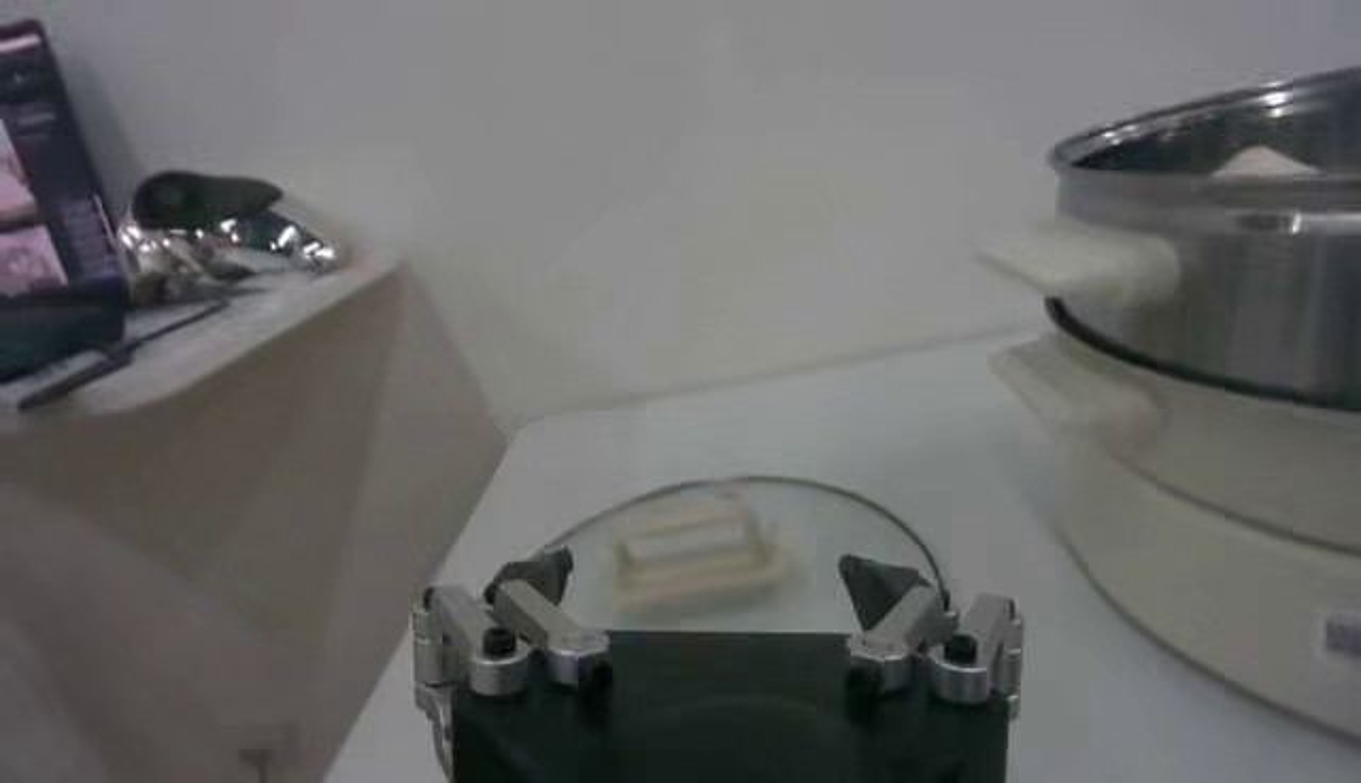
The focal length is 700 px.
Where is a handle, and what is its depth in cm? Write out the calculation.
Location: (1079, 260)
Edges: (990, 248), (1178, 274)
Size in pixels = √((1178 - 990)² + (274 - 248)²) = 190 px
True size ≈ 7.2 cm
Depth = focal length × true size / size in pixels = 700 × 7.2 / 190 = 26.5 cm
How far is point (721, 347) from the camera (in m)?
0.711
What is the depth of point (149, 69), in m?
0.639
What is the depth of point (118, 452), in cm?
79.2
